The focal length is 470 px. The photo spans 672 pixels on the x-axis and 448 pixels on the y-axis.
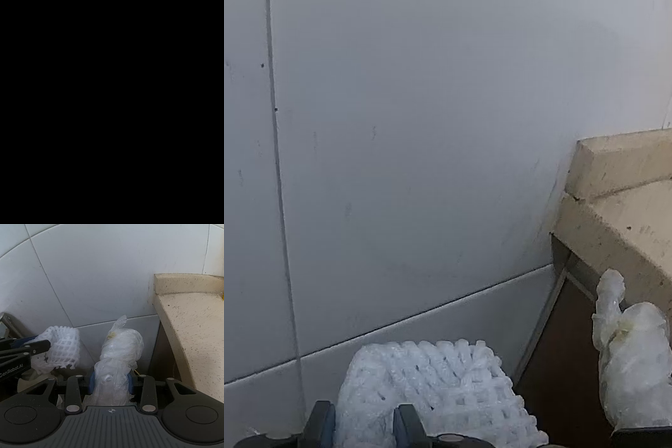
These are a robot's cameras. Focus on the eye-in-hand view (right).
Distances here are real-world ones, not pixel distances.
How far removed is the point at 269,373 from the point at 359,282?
80 millimetres

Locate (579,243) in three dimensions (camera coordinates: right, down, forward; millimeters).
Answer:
(96, 12, 333)

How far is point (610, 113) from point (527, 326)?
20.5 centimetres

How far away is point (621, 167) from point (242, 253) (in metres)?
0.27

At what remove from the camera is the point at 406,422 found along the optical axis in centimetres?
11.6

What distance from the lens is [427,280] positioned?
0.978 feet

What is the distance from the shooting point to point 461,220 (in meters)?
0.29

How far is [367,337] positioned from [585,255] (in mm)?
164

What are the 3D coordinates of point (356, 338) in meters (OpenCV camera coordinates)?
(-0.058, 0.073, 0.290)

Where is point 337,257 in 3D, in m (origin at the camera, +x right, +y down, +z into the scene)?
(-0.058, 0.017, 0.242)

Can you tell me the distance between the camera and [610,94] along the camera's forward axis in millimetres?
303

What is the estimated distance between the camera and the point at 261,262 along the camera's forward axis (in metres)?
0.21

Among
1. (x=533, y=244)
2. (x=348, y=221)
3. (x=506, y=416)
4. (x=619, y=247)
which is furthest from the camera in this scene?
(x=533, y=244)

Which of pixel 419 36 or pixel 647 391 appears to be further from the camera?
pixel 419 36

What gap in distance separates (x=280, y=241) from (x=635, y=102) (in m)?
0.27

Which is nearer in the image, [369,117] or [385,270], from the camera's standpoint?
[369,117]

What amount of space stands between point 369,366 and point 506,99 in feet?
0.53

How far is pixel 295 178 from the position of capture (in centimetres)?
20.2

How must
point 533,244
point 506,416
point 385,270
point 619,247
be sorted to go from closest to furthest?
point 506,416 < point 385,270 < point 619,247 < point 533,244

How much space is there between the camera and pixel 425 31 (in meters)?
0.20

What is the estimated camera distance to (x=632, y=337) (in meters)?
0.19

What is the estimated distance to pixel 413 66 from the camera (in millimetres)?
207

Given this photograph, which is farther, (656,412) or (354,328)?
(354,328)
